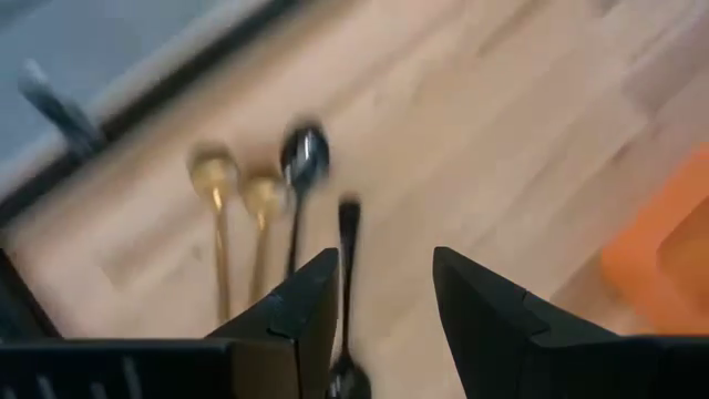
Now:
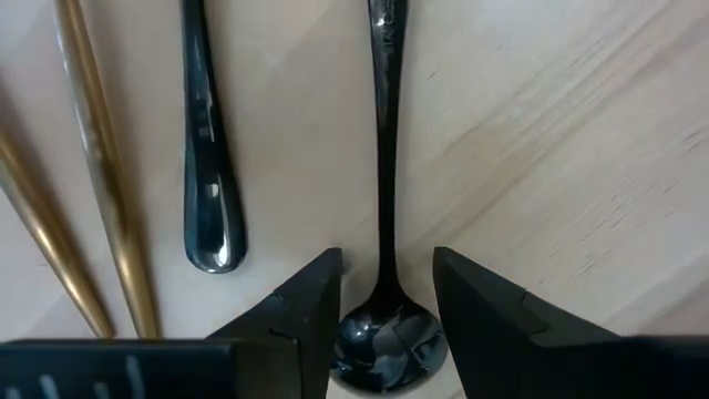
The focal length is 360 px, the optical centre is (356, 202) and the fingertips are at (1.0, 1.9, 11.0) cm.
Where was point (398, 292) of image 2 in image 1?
[350, 363]
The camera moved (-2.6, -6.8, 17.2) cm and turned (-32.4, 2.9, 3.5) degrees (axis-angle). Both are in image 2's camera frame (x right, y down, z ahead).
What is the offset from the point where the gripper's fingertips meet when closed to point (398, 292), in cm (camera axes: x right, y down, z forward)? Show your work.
Match in image 1: (350, 363)
Lens distortion: small
With the camera's turn undone = (350, 363) rotated by (32.4, -2.9, -3.5) degrees = (335, 150)
Disparity in y = 150 − 292 = -142 px
Pixels from centre = 150 − 202 = -52 px
Depth = (focal length × move down − pixels from centre × move ahead) / disparity = (360 × (-6.8) − (-52) × 17.2) / (-142) = (-2448 − (-894.4)) / (-142) = -1553.6 / (-142) = 10.9 cm
Right of the camera = (x − centre x) × depth / focal length = (398 − 356) × 10.9 / 360 = 1.3 cm
Down from the camera = (y − centre y) × depth / focal length = (292 − 202) × 10.9 / 360 = 2.7 cm
From the fingertips = (right, down, depth) − fingertips = (1.3, 2.7, 10.9) − (1.0, 1.9, 11.0) = (0.3, 0.8, -0.1) cm
Between the fingers? yes
